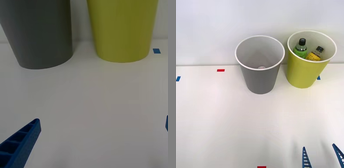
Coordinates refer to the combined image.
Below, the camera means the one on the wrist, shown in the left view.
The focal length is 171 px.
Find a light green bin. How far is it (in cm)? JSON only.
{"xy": [124, 11], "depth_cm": 37.9}
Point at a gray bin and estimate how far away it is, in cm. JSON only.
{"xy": [39, 20], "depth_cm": 37.9}
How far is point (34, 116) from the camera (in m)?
0.291
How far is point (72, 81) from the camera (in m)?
0.384
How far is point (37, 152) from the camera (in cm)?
23.1
